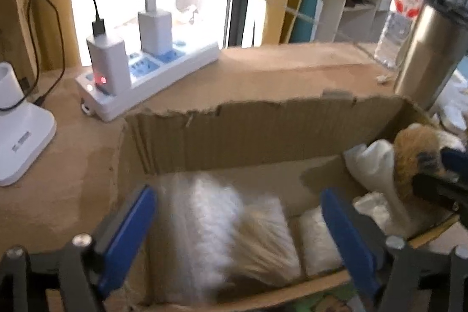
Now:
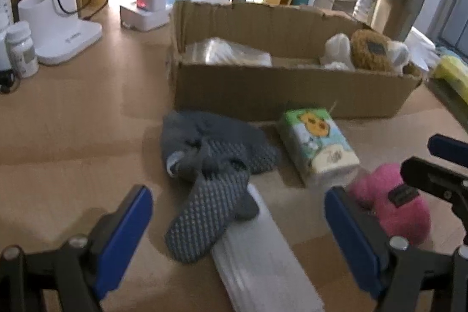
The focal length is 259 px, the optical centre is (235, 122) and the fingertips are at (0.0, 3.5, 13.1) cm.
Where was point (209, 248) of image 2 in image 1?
out of view
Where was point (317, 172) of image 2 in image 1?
out of view
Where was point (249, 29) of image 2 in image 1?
[244, 137]
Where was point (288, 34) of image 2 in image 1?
[303, 132]
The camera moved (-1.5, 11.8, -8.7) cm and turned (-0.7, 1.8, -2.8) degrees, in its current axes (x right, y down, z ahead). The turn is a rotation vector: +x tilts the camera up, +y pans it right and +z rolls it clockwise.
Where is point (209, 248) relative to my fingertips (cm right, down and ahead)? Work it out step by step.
Match in image 1: out of view, so can't triangulate
Depth ≈ 13.6 cm
Right of the camera ≈ -1.5 cm
Down from the camera ≈ 7.3 cm
From the fingertips = (right, down, depth) − fingertips = (-1.5, 7.3, 13.6) − (0.0, 3.5, 13.1) = (-1.5, 3.8, 0.5) cm
Is that point where the fingertips would close? no
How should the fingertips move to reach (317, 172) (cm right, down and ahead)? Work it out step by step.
Match in image 1: out of view, so can't triangulate
Depth ≈ 17.8 cm
Right of the camera ≈ 5.9 cm
Down from the camera ≈ 3.6 cm
From the fingertips = (right, down, depth) − fingertips = (5.9, 3.6, 17.8) − (0.0, 3.5, 13.1) = (5.9, 0.1, 4.7) cm
Is that point where the fingertips would close? no
